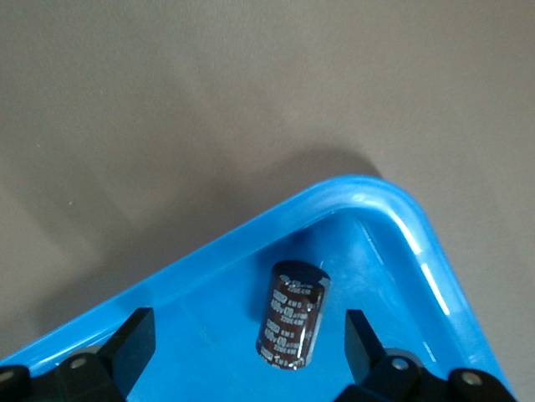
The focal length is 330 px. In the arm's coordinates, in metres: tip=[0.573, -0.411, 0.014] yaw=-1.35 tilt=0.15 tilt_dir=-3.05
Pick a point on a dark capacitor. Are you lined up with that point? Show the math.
Dark capacitor: pixel (292, 314)
Where the gripper would land: (252, 305)
Offset right in the picture ≈ 0.021 m
Offset up in the picture ≈ 0.012 m (measured parallel to the ground, though from here the point appears below the landing spot)
Picture right, in the arm's axes = (cos(yaw), sin(yaw)) = (cos(-1.35), sin(-1.35)) = (0.219, -0.976)
Picture up, in the arm's axes = (-sin(yaw), cos(yaw)) = (0.976, 0.219)
Move = offset right · picture right + offset up · picture up = 0.021 · (0.219, -0.976) + 0.012 · (0.976, 0.219) = (0.016, -0.018) m
Goal = tip + move = (0.573, -0.411) + (0.016, -0.018) = (0.589, -0.429) m
Distance to move = √(0.016² + (-0.018)²) = 0.024 m
Lined up (within 0.02 m)? 0.024 ≥ 0.02, so no
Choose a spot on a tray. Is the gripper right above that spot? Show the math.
Tray: pixel (393, 209)
Where the gripper would land: (252, 305)
Offset right in the picture ≈ 0.064 m
Offset up in the picture ≈ 0.062 m
Picture right, in the arm's axes = (cos(yaw), sin(yaw)) = (cos(-1.35), sin(-1.35)) = (0.219, -0.976)
Picture up, in the arm's axes = (-sin(yaw), cos(yaw)) = (0.976, 0.219)
Move = offset right · picture right + offset up · picture up = 0.064 · (0.219, -0.976) + 0.062 · (0.976, 0.219) = (0.075, -0.049) m
Goal = tip + move = (0.573, -0.411) + (0.075, -0.049) = (0.648, -0.460) m
Distance to move = √(0.075² + (-0.049)²) = 0.090 m
Lined up (within 0.02 m)? 0.090 ≥ 0.02, so no
